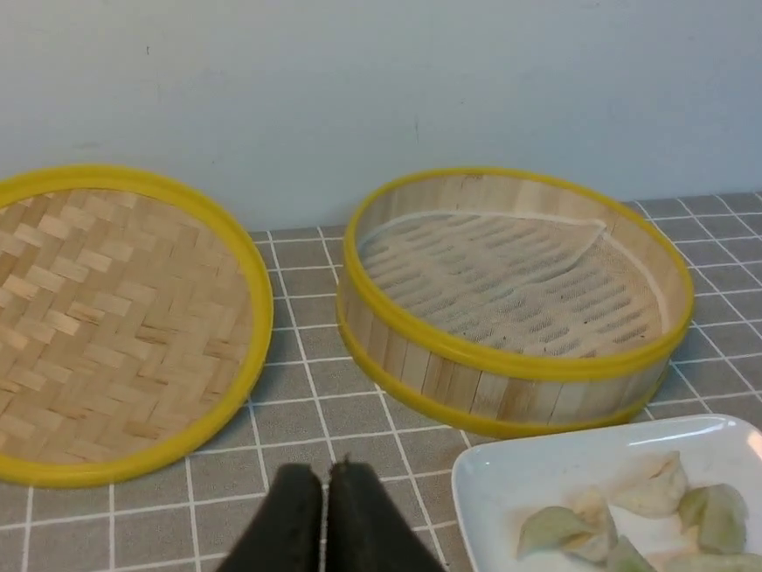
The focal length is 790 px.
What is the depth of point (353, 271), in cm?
56.6
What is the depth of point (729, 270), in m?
0.726
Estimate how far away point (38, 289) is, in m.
0.577
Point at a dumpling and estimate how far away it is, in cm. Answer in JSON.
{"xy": [651, 497], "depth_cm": 49.3}
